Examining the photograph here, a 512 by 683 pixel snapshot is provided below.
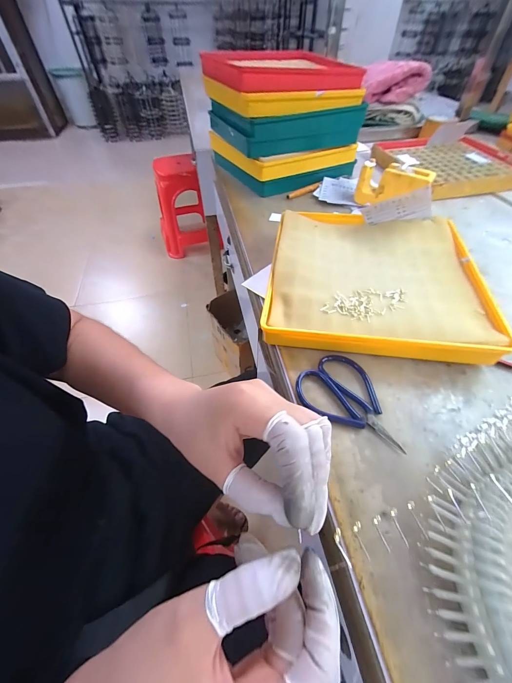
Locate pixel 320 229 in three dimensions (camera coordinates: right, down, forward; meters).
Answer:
(0.106, -0.186, 0.460)

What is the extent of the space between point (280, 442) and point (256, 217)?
51.0 centimetres

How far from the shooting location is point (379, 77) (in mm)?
840

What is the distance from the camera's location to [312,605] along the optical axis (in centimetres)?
13.2

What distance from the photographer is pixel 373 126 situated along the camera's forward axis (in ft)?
2.907

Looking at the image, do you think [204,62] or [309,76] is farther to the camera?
[204,62]

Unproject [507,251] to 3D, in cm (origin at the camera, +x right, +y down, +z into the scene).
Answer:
(44.1, -15.7, 48.5)

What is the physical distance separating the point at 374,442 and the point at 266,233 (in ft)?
1.281

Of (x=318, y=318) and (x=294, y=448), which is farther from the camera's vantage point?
(x=318, y=318)

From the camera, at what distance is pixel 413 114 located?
0.865m

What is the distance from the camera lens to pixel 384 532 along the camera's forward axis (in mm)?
222

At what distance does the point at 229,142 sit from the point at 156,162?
1.172 meters

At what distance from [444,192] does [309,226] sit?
1.241 feet

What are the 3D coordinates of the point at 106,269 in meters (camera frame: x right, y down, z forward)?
(-0.908, -0.437, 1.682)

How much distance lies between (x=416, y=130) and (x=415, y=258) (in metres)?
0.746

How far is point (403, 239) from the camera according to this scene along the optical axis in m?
0.439

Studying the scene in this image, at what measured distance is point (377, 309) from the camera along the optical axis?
349mm

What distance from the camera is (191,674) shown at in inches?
4.53

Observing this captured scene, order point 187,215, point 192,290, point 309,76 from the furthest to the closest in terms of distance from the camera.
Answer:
point 187,215, point 192,290, point 309,76

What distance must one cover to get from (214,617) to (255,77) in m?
0.733

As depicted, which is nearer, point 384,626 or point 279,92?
point 384,626

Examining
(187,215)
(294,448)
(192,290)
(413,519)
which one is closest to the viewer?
(294,448)

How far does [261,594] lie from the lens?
0.125m
